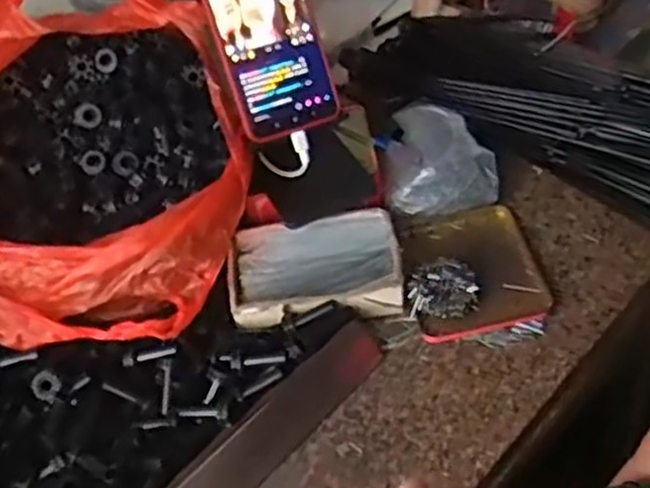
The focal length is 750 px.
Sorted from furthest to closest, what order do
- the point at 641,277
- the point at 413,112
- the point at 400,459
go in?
the point at 413,112, the point at 641,277, the point at 400,459

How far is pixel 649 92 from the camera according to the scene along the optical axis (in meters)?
0.611

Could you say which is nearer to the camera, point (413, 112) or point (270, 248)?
point (270, 248)

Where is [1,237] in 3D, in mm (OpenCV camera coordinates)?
(-227, -5, 550)

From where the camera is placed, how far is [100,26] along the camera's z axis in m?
0.573

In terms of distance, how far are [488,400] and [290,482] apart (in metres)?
0.142

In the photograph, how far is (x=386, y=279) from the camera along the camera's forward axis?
1.796 feet

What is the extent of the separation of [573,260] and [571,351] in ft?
0.289

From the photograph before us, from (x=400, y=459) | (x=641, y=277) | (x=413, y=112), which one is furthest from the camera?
(x=413, y=112)

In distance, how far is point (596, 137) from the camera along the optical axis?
59.8cm

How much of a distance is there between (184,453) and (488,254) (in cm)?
27.2

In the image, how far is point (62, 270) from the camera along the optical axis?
1.722ft

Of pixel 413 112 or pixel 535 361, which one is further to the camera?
pixel 413 112

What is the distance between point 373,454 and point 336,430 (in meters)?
0.034

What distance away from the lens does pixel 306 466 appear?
1.635 feet

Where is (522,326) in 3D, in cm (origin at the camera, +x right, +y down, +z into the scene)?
(14.5, 6.0, 53.9)

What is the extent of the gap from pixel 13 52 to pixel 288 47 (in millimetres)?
199

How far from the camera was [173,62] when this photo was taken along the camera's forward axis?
2.027ft

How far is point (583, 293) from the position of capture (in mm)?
553

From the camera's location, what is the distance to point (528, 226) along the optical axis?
2.005 ft

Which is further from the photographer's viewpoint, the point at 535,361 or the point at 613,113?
the point at 613,113

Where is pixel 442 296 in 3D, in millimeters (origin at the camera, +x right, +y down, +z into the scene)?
(88, 39, 554)

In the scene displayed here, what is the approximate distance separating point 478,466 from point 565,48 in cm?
49.9
